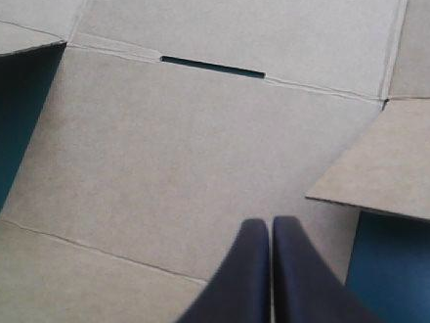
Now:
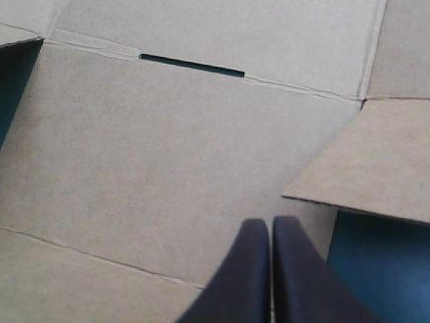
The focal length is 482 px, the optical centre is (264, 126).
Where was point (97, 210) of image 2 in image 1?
[120, 211]
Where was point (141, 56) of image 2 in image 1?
[162, 58]
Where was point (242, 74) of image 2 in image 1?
[263, 75]
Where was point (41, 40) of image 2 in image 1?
[64, 44]
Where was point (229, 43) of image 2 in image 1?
[249, 44]
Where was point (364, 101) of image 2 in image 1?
[385, 101]
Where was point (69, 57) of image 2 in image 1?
[92, 60]
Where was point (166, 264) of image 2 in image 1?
[189, 265]
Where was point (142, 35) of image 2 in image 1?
[163, 38]
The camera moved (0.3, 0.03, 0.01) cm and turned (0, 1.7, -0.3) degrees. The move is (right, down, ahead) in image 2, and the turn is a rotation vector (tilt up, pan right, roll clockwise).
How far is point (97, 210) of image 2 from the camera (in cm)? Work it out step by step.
In image 1: (120, 211)
Lens distortion: small
Corrected for the turn = (120, 211) rotated by (0, -1.7, 0.3) degrees = (104, 211)
Disparity in x = 104 - 97 = 7 px, too small to triangulate
Estimated depth ≈ 22.4 cm
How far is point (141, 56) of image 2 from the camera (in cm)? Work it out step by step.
In image 1: (162, 58)
Lens distortion: small
Corrected for the turn = (162, 58) rotated by (0, -1.7, 0.3) degrees = (147, 57)
Disparity in x = 147 - 141 = 6 px, too small to triangulate
Estimated depth ≈ 24.7 cm
